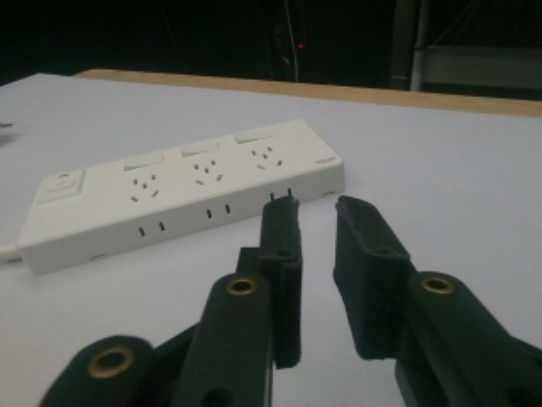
Checking: how far is pixel (66, 234) from my camera right now?
Answer:
approx. 8.8 inches
Checking: how far is pixel (456, 287) from my camera right now?
Answer:
approx. 2.7 inches
Checking: how far is pixel (492, 107) from my camera right now?
Answer:
approx. 15.9 inches
Checking: how far is pixel (97, 53) from my camera right now?
Answer:
approx. 50.6 inches
Checking: how far is pixel (344, 72) from my camera right now?
Answer:
approx. 76.8 inches
